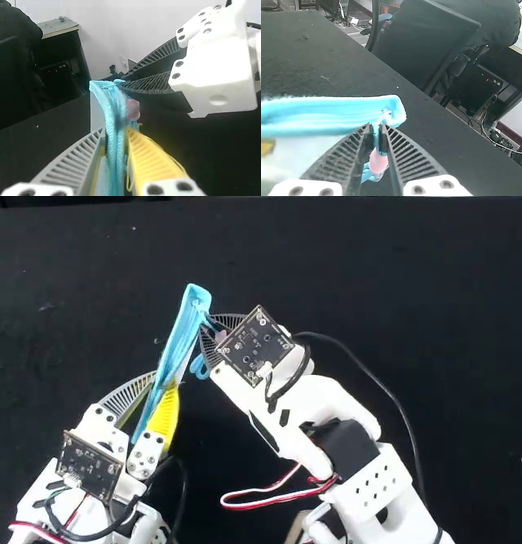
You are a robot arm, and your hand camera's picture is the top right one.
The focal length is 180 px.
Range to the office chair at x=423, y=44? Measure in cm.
67.2 cm
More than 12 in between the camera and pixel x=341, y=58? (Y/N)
Y
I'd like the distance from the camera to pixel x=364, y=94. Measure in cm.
42.6 cm
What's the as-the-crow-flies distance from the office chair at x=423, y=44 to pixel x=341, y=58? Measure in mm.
323 mm
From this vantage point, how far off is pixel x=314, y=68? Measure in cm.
44.1 cm
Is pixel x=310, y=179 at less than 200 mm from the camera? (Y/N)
Y
